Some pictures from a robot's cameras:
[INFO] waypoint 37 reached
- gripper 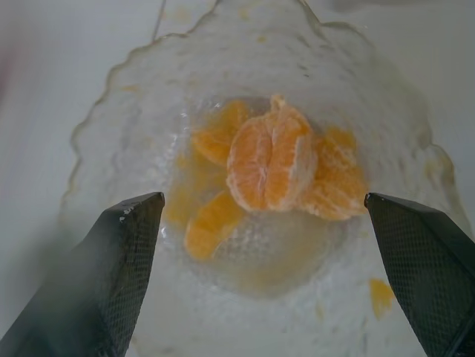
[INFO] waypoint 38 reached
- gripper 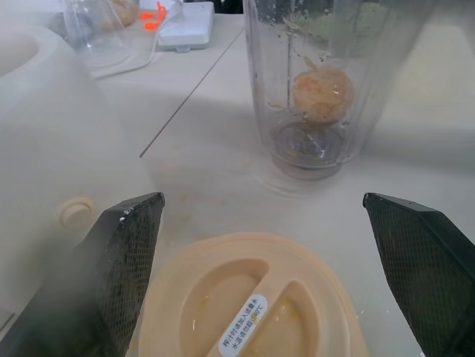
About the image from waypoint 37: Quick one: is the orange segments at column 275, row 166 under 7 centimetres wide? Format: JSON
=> {"estimate": true}
